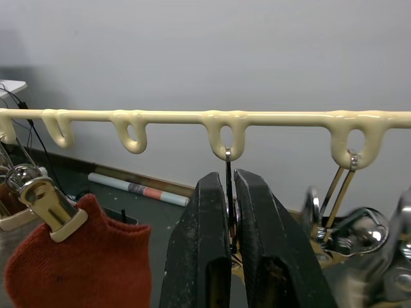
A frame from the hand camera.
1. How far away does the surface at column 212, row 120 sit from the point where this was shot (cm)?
roughly 10.7 cm
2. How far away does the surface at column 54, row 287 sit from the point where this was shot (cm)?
roughly 12.7 cm
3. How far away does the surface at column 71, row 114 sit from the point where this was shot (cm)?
roughly 13.1 cm
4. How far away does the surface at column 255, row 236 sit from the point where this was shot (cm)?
roughly 6.6 cm
